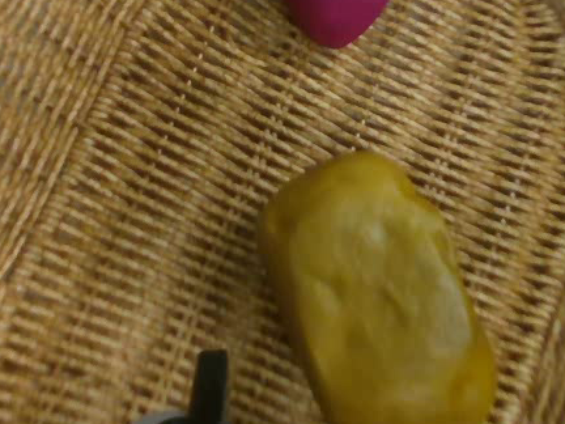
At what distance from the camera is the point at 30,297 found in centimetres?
26.0

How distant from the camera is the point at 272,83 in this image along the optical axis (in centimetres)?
28.5

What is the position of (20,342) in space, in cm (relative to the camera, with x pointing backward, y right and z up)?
(-25.7, -8.6, -4.3)

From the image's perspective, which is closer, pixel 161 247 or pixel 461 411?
pixel 461 411

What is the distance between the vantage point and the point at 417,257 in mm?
221

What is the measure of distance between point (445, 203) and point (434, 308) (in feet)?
0.220

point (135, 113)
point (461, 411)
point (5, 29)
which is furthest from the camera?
point (135, 113)

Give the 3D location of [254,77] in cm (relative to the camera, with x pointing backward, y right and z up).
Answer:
(-28.5, -1.0, 4.8)

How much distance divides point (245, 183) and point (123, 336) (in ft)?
0.218

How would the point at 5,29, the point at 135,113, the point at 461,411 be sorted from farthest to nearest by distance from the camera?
the point at 135,113 → the point at 5,29 → the point at 461,411

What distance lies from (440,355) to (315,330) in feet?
0.113

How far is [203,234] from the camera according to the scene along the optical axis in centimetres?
27.1

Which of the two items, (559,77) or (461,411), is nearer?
(461,411)

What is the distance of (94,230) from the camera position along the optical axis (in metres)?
0.267

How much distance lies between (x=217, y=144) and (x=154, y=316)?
0.063 meters

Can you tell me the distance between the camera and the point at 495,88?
289 millimetres

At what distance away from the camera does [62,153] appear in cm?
26.8

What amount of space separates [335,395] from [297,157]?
0.306 ft

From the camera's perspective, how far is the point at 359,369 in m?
0.217

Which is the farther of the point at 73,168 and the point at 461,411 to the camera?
the point at 73,168

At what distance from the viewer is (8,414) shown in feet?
0.826

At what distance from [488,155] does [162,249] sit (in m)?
0.120

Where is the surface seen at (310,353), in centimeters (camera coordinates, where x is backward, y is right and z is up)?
(-22.0, 0.8, -4.0)
